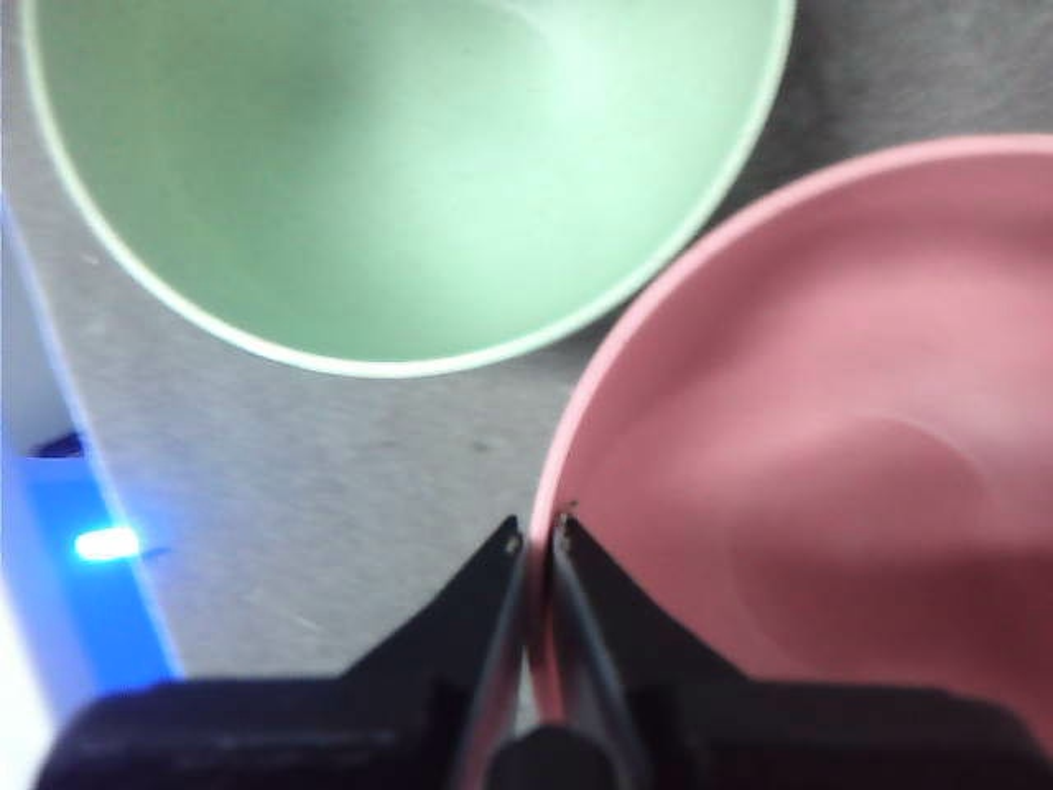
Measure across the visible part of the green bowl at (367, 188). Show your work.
True size ≈ 12.3 cm
Edge pixels: (68, 188), (726, 188)
Size in the image = 726 - 68 = 658 px
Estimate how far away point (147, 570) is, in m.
0.219
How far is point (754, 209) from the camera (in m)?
0.120
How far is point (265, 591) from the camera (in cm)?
21.7
